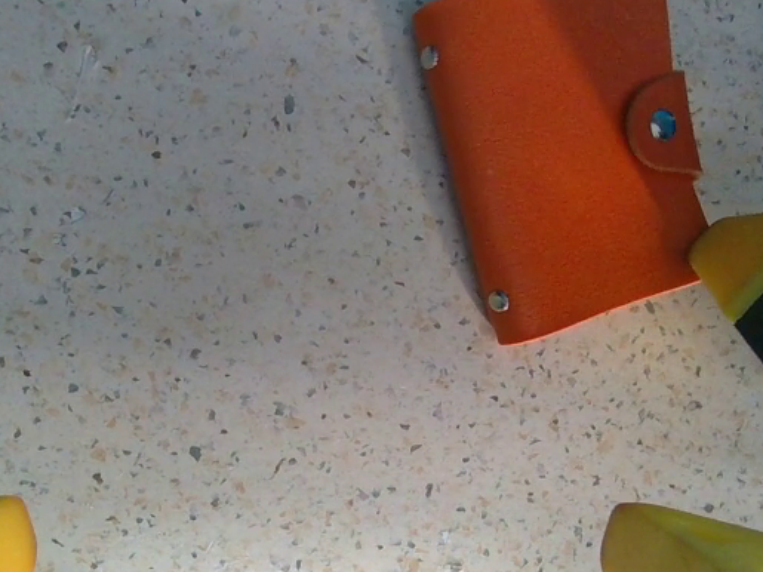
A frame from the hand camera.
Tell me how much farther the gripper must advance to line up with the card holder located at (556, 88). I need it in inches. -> 4.5 in
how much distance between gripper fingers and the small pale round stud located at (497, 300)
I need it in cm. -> 10.8 cm
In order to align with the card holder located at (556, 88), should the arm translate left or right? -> right
